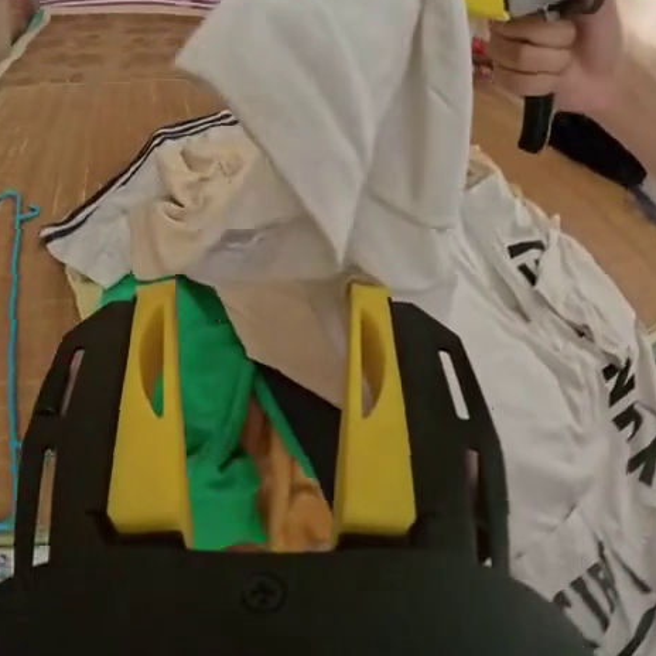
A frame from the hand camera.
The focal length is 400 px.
Give me the depth of the green garment. In cm, please.

Somewhere near 24.4cm.

